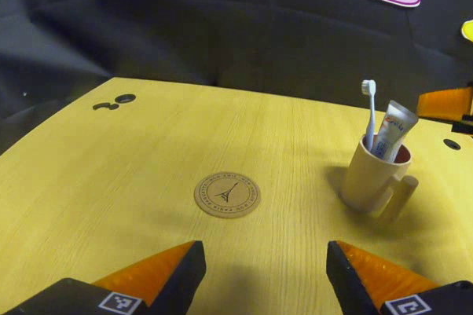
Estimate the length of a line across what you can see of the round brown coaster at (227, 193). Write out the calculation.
True size ≈ 9.0 cm
Opposite edges: (194, 195), (259, 195)
Size in pixels = 259 - 194 = 65 px
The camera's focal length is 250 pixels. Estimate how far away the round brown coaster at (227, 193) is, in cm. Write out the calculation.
Distance from the camera = focal length * true size / size in pixels = 250 * 9.0 / 65 = 34.6 cm
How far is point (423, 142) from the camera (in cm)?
51.8
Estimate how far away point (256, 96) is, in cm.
61.6
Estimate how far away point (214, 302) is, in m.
0.20
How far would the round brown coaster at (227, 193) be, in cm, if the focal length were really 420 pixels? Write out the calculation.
Distance from the camera = focal length * true size / size in pixels = 420 * 9.0 / 65 = 58.2 cm
